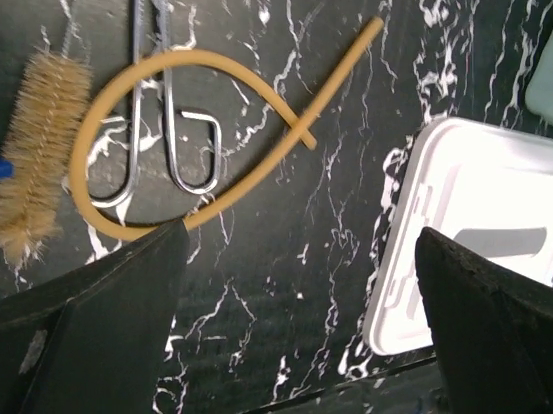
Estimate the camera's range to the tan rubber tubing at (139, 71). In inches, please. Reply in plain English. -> From the viewpoint of this photo, the tan rubber tubing at (139, 71) is 7.9 inches away.
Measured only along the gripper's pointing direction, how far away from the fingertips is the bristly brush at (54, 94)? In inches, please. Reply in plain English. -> Ignoring sideways offset, the bristly brush at (54, 94) is ahead of the fingertips along the gripper's pointing direction by 2.5 inches.
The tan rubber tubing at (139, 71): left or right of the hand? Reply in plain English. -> In this image, the tan rubber tubing at (139, 71) sits on the gripper's left.
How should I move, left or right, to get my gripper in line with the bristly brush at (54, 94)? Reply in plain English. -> With respect to the fingers, the bristly brush at (54, 94) is located on the left.
